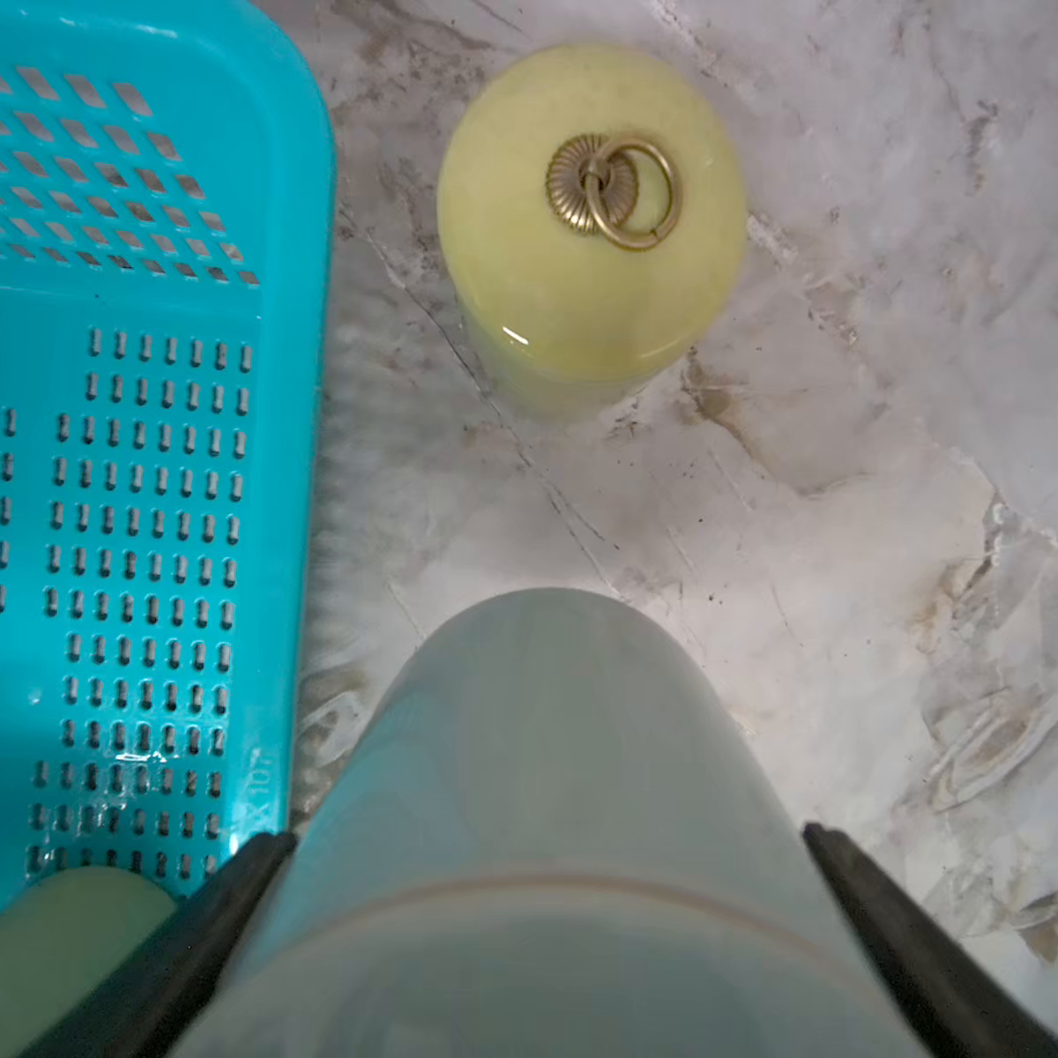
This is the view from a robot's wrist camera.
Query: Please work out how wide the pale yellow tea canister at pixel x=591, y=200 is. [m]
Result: 0.076 m
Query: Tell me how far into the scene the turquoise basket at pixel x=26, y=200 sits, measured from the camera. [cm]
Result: 17.9 cm
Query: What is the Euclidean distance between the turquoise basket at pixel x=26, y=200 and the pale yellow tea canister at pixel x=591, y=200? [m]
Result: 0.175 m
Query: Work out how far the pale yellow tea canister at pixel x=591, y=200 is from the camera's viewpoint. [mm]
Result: 135 mm
